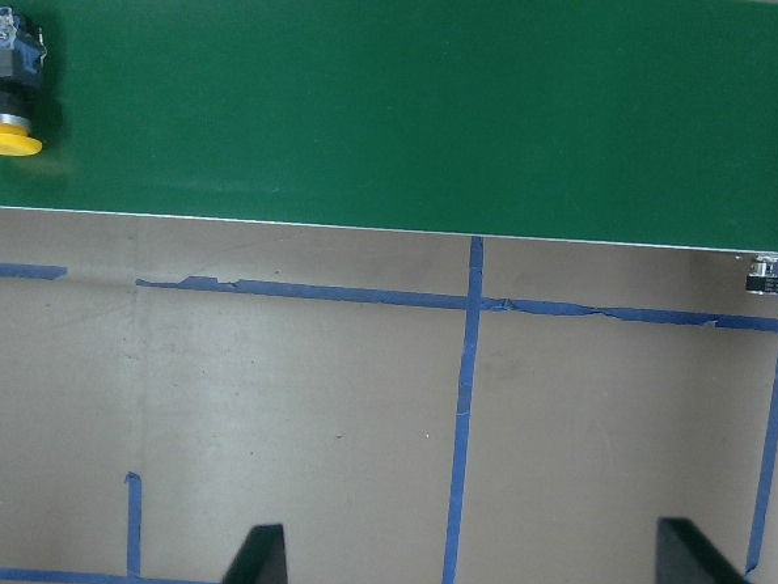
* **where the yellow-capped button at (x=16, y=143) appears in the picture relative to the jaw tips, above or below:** above
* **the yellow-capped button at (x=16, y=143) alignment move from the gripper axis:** left 247 mm, up 135 mm
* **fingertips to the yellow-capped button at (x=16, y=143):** 348 mm
